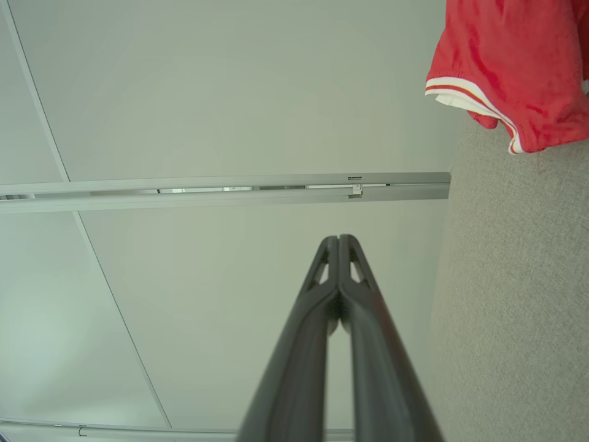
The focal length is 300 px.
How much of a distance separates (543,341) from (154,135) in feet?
2.012

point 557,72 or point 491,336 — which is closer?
point 557,72

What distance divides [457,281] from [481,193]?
0.360ft

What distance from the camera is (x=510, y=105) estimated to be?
0.554ft

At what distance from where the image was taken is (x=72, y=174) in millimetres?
623

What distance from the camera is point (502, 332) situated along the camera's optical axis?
0.767ft

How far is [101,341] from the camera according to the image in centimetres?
80.7

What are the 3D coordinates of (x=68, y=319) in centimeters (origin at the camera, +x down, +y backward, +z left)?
(24.0, -79.0, 54.9)

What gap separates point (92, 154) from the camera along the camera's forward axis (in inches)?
23.58

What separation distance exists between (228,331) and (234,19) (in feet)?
2.117

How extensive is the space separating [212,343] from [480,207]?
0.703m

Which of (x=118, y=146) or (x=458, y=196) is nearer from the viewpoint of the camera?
(x=458, y=196)

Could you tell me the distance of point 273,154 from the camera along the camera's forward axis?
0.563 m

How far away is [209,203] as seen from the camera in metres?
0.614

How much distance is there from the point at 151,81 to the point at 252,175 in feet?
0.740

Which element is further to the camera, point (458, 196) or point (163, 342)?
point (163, 342)

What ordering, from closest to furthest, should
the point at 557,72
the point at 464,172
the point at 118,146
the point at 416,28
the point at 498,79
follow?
the point at 557,72, the point at 498,79, the point at 464,172, the point at 416,28, the point at 118,146

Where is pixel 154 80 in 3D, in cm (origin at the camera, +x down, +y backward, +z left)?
(-23.6, -53.2, 23.3)

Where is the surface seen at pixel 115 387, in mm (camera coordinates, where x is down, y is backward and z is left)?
(457, -876, 490)

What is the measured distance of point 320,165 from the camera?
0.565m

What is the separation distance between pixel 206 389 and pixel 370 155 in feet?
2.469

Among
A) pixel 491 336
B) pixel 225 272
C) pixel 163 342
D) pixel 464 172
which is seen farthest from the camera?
pixel 163 342

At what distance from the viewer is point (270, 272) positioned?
673 mm
